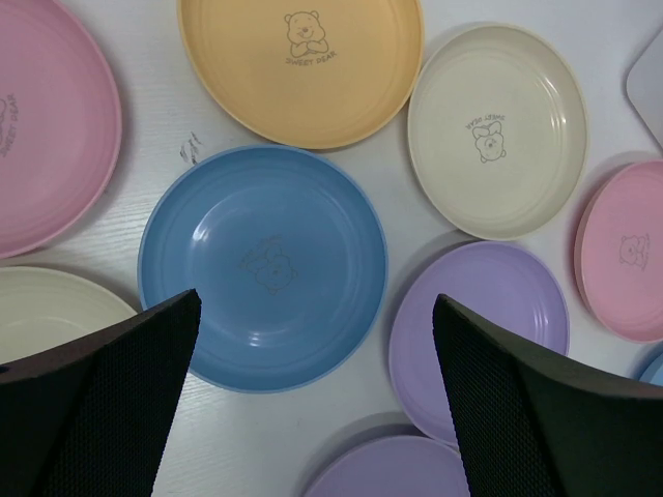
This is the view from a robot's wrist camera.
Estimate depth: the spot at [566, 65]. 39.1 centimeters.
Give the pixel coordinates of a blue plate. [264, 268]
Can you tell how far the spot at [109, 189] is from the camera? 31.0 centimeters.
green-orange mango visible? No.
